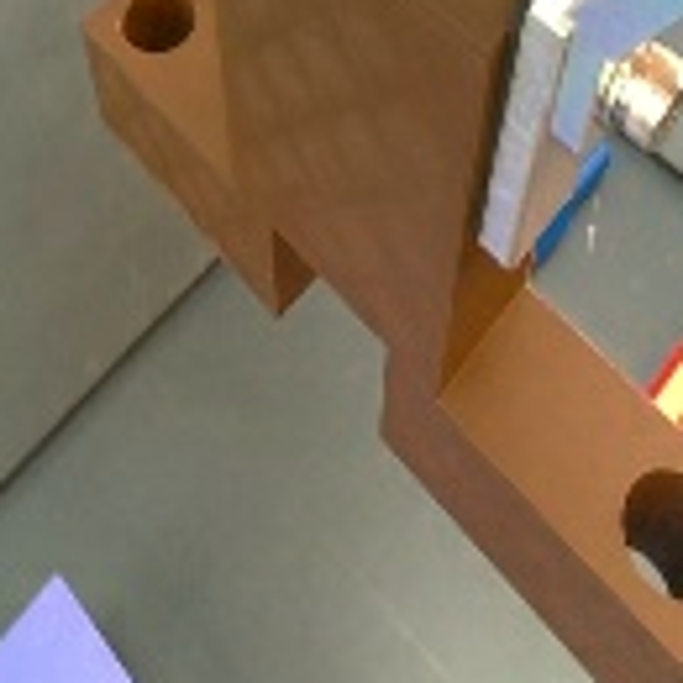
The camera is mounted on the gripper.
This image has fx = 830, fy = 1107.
- Which is nearer to the camera, would you say: pixel (470, 149) or pixel (123, 570)?
= pixel (470, 149)
- Depth of pixel (39, 18) from the viewer (meters)? Leave out the unit.
= 0.374
- Can you tell me whether pixel (643, 307) or pixel (417, 149) is closer to the camera?
= pixel (417, 149)
- Would pixel (454, 18) be more than 0.09 metres from the camera in this shot?
= Yes
- Find the depth of pixel (344, 401). In meters, please. Leave out the unit.
= 0.415
